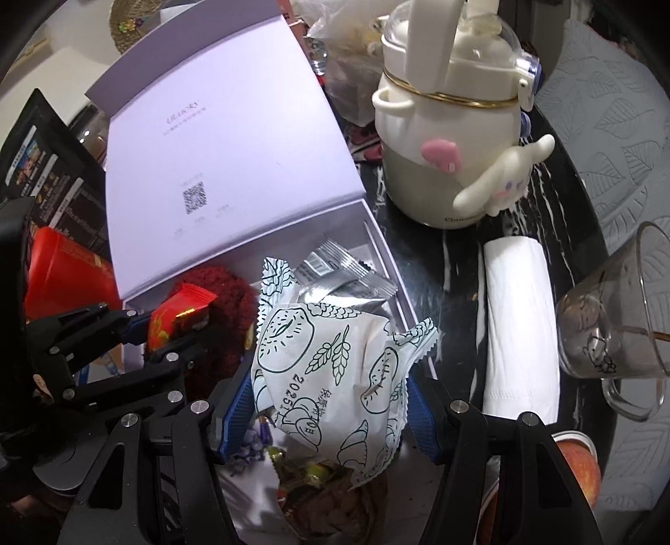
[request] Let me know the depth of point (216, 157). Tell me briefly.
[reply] That's 0.155 metres.
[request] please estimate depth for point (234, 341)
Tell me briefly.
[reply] I'd say 0.159 metres.
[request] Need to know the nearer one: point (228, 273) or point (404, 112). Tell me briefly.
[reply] point (404, 112)
